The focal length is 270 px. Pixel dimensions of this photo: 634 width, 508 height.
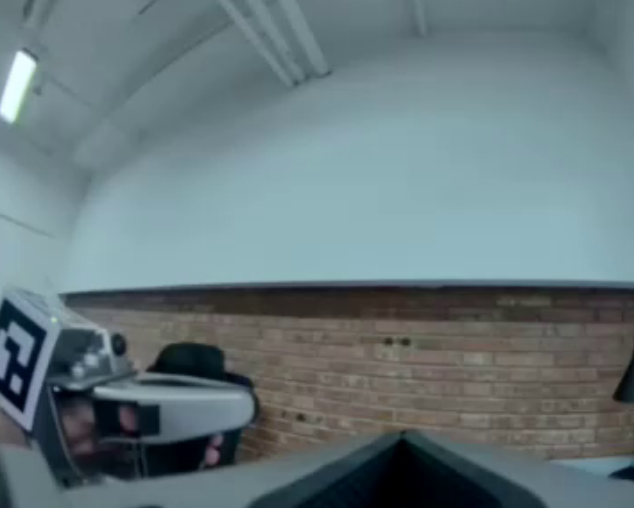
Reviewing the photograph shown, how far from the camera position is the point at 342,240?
3.581ft

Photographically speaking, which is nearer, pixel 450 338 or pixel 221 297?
pixel 450 338

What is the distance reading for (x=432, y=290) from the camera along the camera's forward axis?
966mm

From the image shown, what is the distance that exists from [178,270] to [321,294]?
90.8 centimetres

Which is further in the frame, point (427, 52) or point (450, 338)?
point (427, 52)

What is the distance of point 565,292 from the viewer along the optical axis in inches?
27.53

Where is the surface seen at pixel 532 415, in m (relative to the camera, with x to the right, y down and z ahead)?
(0.716, 0.559, 0.611)

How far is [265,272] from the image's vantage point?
4.042 feet

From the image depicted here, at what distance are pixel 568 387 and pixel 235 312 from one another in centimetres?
154.7

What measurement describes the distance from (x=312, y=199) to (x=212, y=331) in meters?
0.889

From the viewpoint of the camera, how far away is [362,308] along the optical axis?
1086 millimetres

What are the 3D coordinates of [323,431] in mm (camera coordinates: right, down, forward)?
(-14, 726, 983)

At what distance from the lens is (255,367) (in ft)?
4.128

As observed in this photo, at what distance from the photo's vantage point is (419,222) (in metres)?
0.955

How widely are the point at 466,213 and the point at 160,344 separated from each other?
1.915 m

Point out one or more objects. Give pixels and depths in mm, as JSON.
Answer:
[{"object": "brick wall", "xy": [443, 367], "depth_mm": 841}]

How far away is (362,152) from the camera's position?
1217mm
